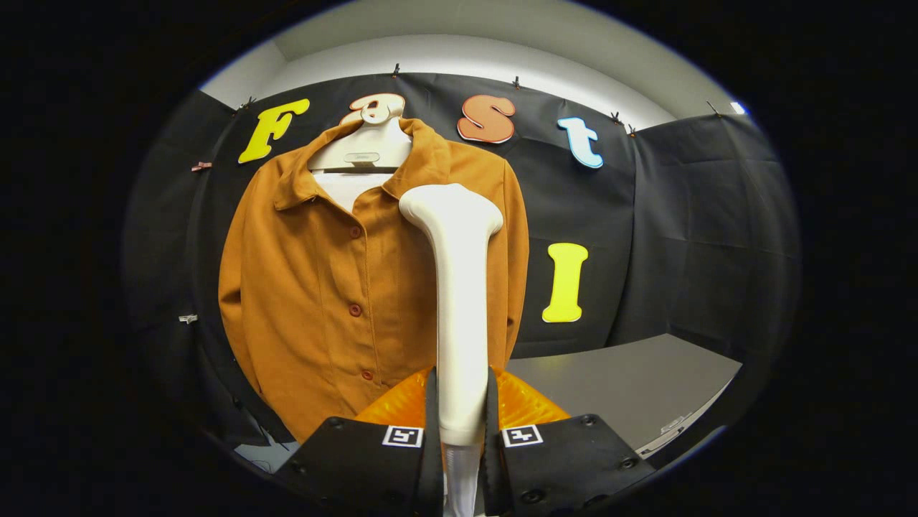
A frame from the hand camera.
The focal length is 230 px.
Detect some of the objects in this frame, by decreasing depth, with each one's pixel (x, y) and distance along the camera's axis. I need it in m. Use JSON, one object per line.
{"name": "yellow letter", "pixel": [568, 258], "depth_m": 0.733}
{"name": "blue and white letter", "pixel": [579, 136], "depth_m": 0.690}
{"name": "orange letter", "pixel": [485, 119], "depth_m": 0.639}
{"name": "yellow letter", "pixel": [376, 103], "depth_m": 0.563}
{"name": "white clothes hanger", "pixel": [379, 144], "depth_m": 0.252}
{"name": "brown button-up jacket", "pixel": [326, 306], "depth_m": 0.229}

